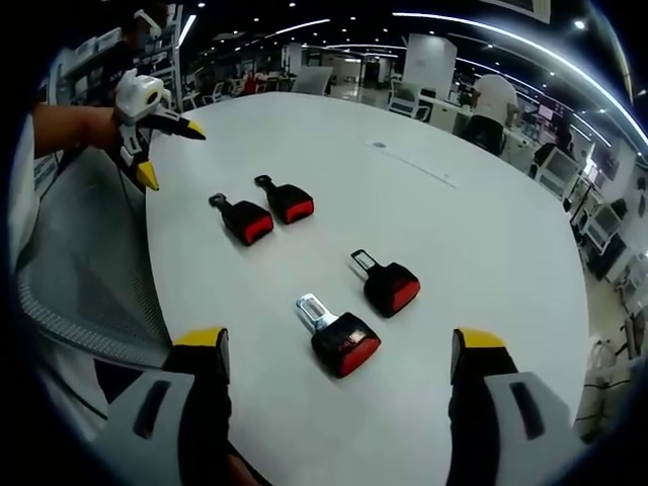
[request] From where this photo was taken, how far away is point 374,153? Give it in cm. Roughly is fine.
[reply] 58cm
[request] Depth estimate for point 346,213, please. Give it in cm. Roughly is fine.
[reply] 35cm
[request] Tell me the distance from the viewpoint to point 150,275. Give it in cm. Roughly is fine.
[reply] 23cm
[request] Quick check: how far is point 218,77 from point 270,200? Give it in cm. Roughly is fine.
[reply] 484cm
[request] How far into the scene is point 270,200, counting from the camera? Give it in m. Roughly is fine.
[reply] 0.33m
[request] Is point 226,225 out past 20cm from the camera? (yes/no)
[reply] yes
